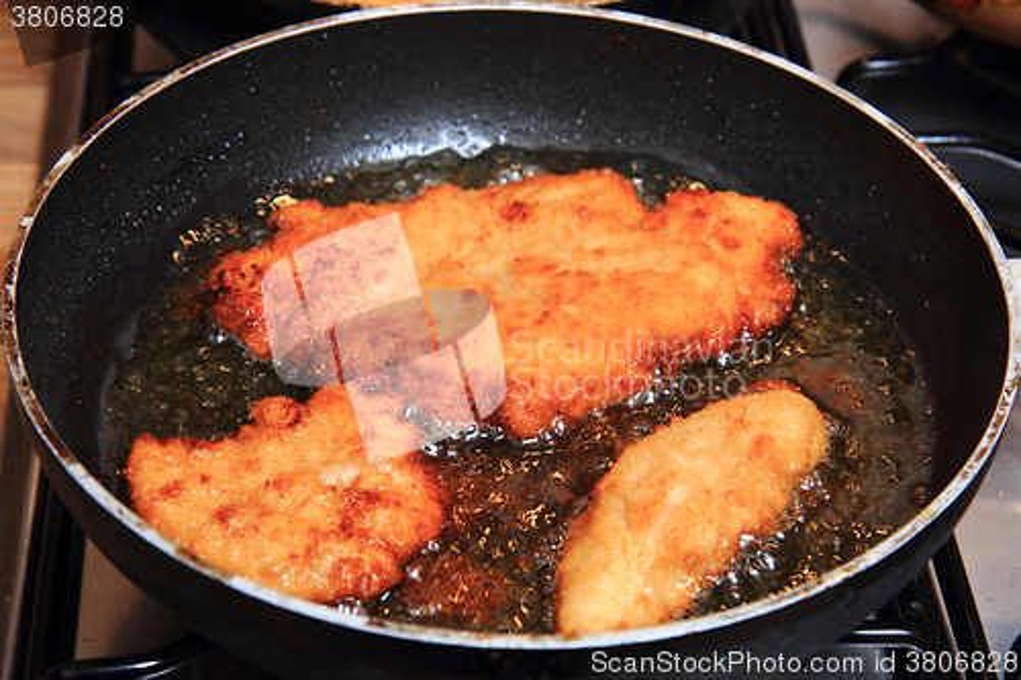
[request] What's the distance from my viewpoint to the fried chicken cutlet seen at (558, 280) in centimetres?
[reply] 40 cm
[request] Could you figure out which of pixel (642, 158) and pixel (427, 564) is farther away?
[reply] pixel (642, 158)
[request] Estimate how far from the lens pixel (623, 384) is. Report lengths in centimetres.
[reply] 38 cm
[request] From this vantage point, how far off is pixel (293, 188) in centimetres?
[reply] 44 cm
[request] What's the distance between pixel (427, 564) and the fried chicken cutlet seen at (558, 280) in centimetres?
[reply] 9 cm
[request] How distant is pixel (623, 384) from pixel (642, 158) in centimetres?
[reply] 10 cm
